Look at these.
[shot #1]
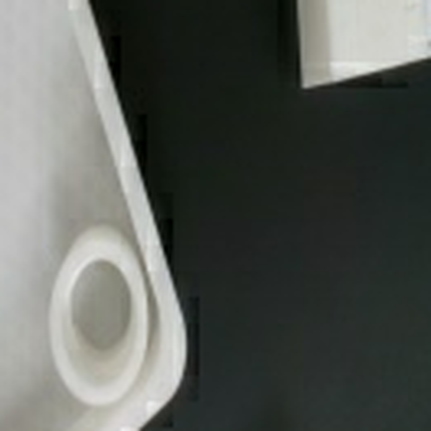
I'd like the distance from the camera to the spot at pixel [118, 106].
201 millimetres or so.
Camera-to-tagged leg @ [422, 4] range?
191 millimetres from the camera.
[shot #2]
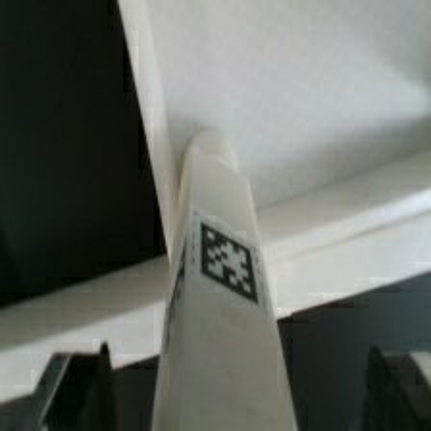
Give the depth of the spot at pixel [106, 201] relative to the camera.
That's 185 millimetres.
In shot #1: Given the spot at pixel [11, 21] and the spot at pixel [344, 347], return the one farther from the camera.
The spot at pixel [344, 347], it's more distant.
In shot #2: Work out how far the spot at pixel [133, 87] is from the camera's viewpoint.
Close to 169 millimetres.
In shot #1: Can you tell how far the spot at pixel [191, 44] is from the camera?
The depth is 205 millimetres.
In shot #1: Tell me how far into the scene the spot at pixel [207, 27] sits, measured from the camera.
Depth: 206 millimetres.
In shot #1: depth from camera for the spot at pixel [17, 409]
That's 197 millimetres.
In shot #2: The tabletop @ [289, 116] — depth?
It's 175 millimetres away.
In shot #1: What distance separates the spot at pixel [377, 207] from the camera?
Close to 224 millimetres.
